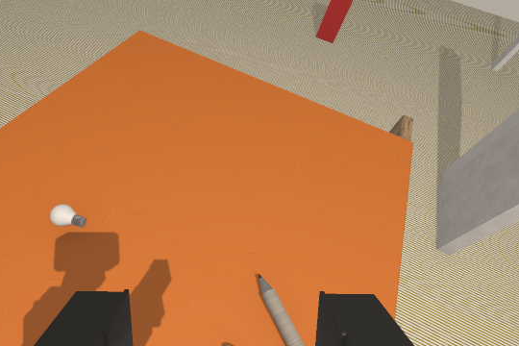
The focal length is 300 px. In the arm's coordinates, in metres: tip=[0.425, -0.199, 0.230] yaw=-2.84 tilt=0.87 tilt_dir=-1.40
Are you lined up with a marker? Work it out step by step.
Marker: pixel (280, 314)
Spot straight below the gripper: below the picture
Offset right in the picture ≈ 0.094 m
Offset up in the picture ≈ 0.052 m
Picture right, in the arm's axes = (cos(yaw), sin(yaw)) = (cos(-2.84), sin(-2.84)) = (-0.955, -0.297)
Picture up, in the arm's axes = (-sin(yaw), cos(yaw)) = (0.297, -0.955)
Move = offset right × picture right + offset up × picture up = 0.094 × (-0.955, -0.297) + 0.052 × (0.297, -0.955) = (-0.074, -0.078) m
Goal = tip + move = (0.425, -0.199) + (-0.074, -0.078) = (0.351, -0.277) m
Length of the move = √((-0.074)² + (-0.078)²) = 0.108 m
Lined up (within 0.02 m)? 0.108 ≥ 0.02, so no
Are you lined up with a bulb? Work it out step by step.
Bulb: pixel (66, 216)
Spot straight below the gripper: below the picture
Offset right in the picture ≈ -0.142 m
Offset up in the picture ≈ 0.144 m
Picture right, in the arm's axes = (cos(yaw), sin(yaw)) = (cos(-2.84), sin(-2.84)) = (-0.955, -0.297)
Picture up, in the arm's axes = (-sin(yaw), cos(yaw)) = (0.297, -0.955)
Move = offset right × picture right + offset up × picture up = -0.142 × (-0.955, -0.297) + 0.144 × (0.297, -0.955) = (0.178, -0.095) m
Goal = tip + move = (0.425, -0.199) + (0.178, -0.095) = (0.603, -0.294) m
Length of the move = √(0.178² + (-0.095)²) = 0.202 m
Lined up (within 0.02 m)? 0.202 ≥ 0.02, so no
